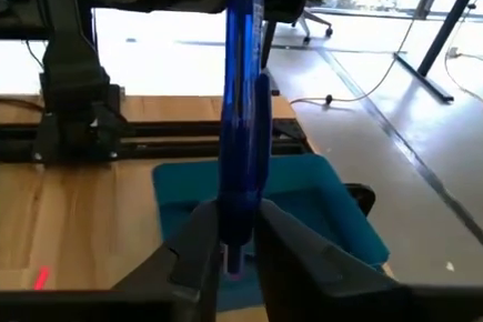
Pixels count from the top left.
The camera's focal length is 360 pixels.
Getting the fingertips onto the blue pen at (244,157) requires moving 0.0 centimeters to the right, 2.0 centimeters up and 0.3 centimeters back.
